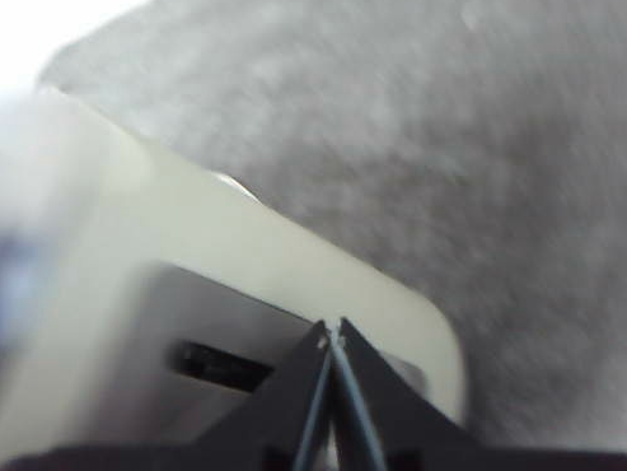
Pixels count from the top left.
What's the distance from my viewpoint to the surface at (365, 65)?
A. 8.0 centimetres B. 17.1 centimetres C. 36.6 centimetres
C
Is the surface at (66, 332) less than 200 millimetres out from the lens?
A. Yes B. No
A
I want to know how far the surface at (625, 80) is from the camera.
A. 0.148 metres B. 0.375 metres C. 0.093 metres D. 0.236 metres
D
